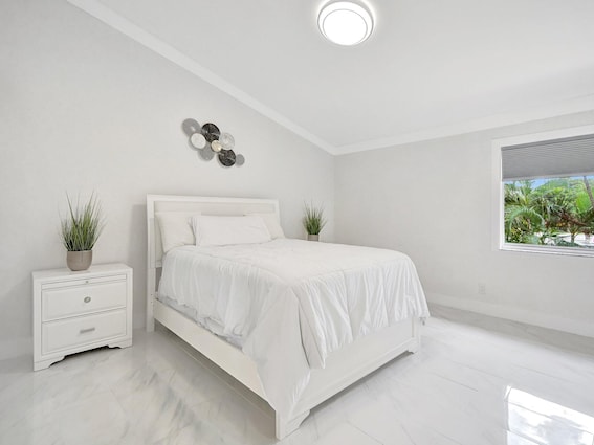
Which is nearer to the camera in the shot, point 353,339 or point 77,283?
point 353,339

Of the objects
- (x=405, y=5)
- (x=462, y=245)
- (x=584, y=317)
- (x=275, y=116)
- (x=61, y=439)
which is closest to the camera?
(x=61, y=439)

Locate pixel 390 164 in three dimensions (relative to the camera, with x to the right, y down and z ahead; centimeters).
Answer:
(125, -77, 414)

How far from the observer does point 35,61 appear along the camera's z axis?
2.57 m

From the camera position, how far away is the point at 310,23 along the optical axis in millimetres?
2578

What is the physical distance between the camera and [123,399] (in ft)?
6.15

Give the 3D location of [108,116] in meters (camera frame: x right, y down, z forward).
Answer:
(-1.68, -0.95, 2.90)

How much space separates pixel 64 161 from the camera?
2.69 m

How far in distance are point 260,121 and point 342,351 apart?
3.08m

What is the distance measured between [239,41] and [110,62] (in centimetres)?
117

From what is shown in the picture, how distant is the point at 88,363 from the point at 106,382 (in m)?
0.38

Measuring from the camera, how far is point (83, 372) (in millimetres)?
2213

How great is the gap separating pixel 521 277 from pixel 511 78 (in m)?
1.89

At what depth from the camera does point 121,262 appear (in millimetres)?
2995

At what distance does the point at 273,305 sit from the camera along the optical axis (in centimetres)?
160

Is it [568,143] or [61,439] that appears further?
[568,143]

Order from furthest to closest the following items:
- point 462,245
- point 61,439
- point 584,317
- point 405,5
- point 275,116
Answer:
point 275,116, point 462,245, point 584,317, point 405,5, point 61,439

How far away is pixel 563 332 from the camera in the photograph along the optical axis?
2.78 meters

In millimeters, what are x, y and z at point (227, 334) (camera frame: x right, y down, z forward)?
(-404, 661, 1874)

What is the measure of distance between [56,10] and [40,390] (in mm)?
2865

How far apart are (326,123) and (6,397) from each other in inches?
152

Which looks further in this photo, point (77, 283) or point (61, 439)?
point (77, 283)

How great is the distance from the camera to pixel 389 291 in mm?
2162
